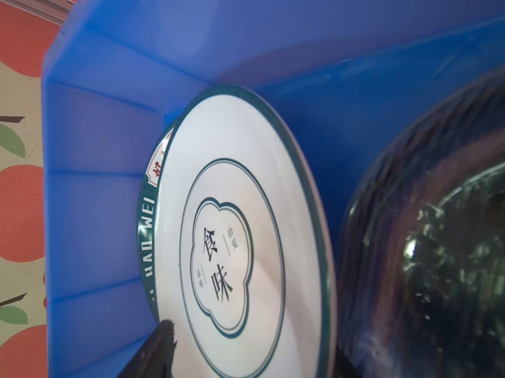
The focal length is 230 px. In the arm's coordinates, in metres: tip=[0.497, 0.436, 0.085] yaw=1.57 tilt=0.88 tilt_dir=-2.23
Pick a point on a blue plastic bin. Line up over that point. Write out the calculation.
Blue plastic bin: at (134, 57)
Where the gripper would land: (252, 320)
Gap right in the picture ~ -0.064 m
Gap up in the picture ~ 0.127 m
Picture right, in the arm's axes = (cos(yaw), sin(yaw)) = (cos(1.57), sin(1.57)) = (0.001, 1.000)
Picture up, in the arm's axes = (-sin(yaw), cos(yaw)) = (-1.000, 0.001)
Move = gap right * picture right + gap up * picture up = -0.064 * (0.001, 1.000) + 0.127 * (-1.000, 0.001) = (-0.127, -0.064) m
Target = tip + move = (0.497, 0.436) + (-0.127, -0.064) = (0.370, 0.372) m
Distance to move = sqrt((-0.127)**2 + (-0.064)**2) = 0.142 m
Lined up to begin with (within 0.02 m)? 0.142 >= 0.02, so no
